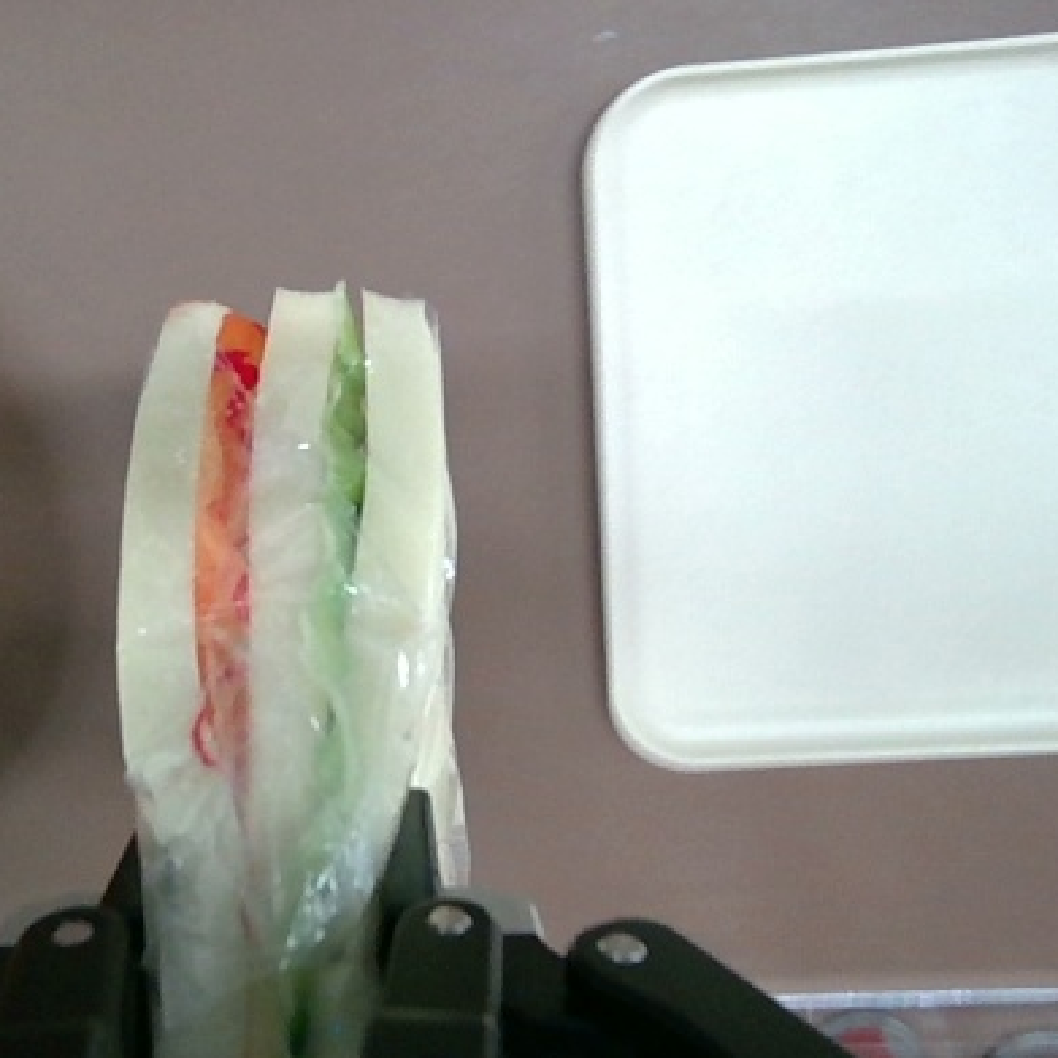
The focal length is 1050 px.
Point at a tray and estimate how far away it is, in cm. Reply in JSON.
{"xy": [943, 309], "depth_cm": 38.0}
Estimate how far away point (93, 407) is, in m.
0.41
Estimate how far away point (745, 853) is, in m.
0.45
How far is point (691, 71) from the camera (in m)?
0.36
